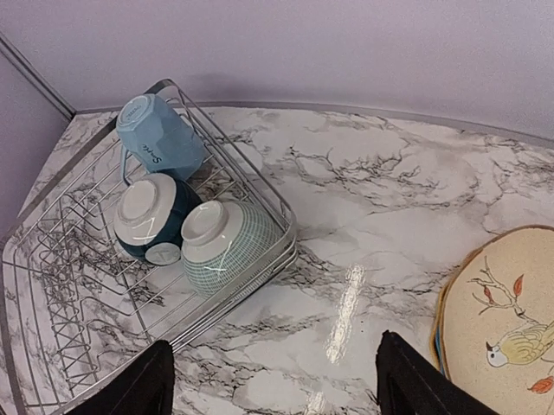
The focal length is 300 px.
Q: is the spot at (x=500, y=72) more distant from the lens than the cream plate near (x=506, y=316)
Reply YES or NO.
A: YES
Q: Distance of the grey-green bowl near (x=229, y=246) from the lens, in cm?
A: approximately 25.7 cm
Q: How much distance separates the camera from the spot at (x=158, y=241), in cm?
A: approximately 30.1 cm
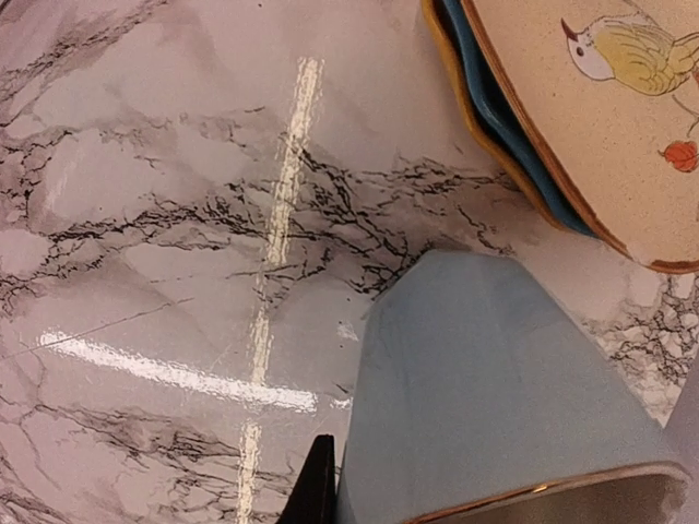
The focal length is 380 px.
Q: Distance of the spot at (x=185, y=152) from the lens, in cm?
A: approximately 14.5 cm
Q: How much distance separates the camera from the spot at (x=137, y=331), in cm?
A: approximately 15.7 cm
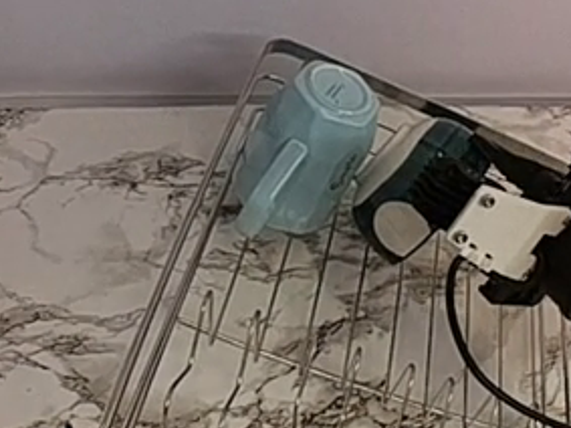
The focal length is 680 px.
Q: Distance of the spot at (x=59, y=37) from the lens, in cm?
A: approximately 51.6 cm
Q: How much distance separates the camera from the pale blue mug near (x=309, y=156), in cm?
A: approximately 44.5 cm
